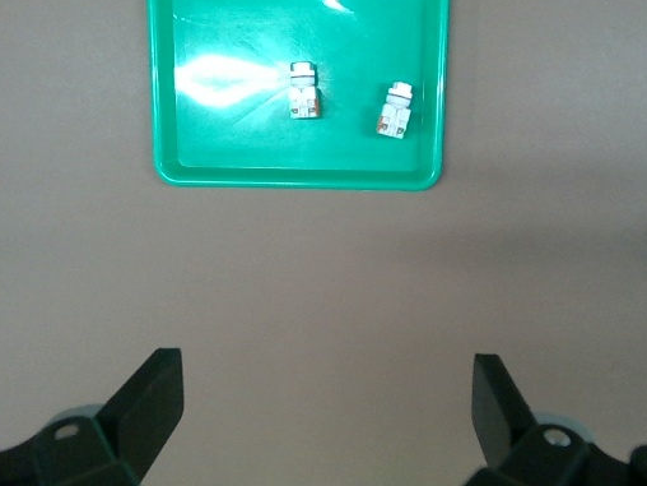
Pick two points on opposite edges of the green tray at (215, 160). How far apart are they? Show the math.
Physical span ≈ 34.1 cm
Edges: (150, 72), (447, 78)
Apparent span = √((447 - 150)² + (78 - 72)²) = 297 px
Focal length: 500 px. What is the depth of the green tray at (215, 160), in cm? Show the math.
Depth = focal length × physical span / apparent span = 500 × 34.1 / 297 = 57.4 cm
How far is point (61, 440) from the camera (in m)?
0.102
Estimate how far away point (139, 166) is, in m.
0.600
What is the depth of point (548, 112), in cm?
59.5
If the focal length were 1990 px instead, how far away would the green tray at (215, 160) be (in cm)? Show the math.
Depth = focal length × physical span / apparent span = 1990 × 34.1 / 297 = 228.5 cm
